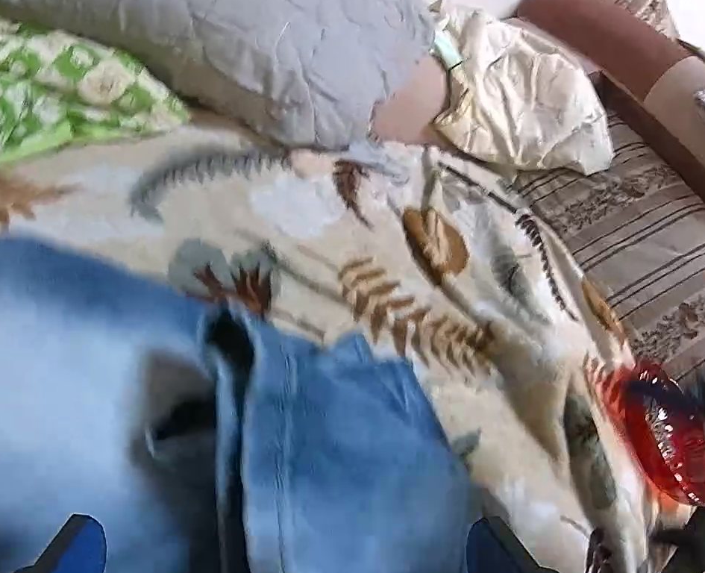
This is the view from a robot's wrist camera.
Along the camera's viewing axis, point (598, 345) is 21.9 inches out.
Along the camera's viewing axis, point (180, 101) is 17.9 inches out.
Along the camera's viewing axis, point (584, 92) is 29.3 inches out.
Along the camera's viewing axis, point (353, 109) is 19.6 inches out.
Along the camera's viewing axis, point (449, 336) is 15.4 inches out.
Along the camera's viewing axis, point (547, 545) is 10.8 inches out.
